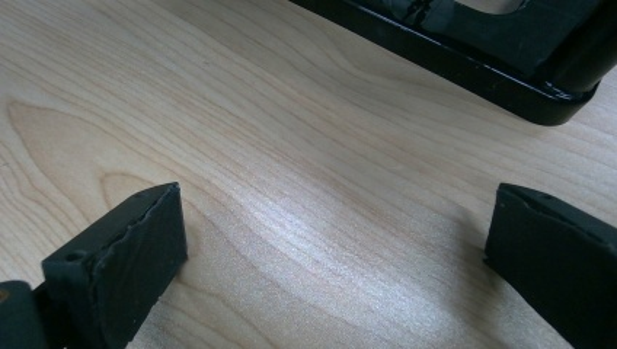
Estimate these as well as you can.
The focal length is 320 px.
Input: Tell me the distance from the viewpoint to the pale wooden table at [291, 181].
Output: about 4.2 in
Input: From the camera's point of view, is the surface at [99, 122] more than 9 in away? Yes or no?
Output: no
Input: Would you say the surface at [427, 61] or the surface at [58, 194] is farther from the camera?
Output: the surface at [427, 61]
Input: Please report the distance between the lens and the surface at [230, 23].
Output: about 5.6 in
